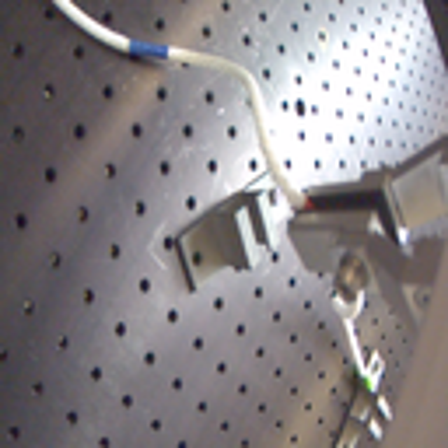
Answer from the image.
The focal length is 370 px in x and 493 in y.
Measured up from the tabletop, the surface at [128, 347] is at 0.0 cm.
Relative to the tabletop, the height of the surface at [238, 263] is 1.7 cm.
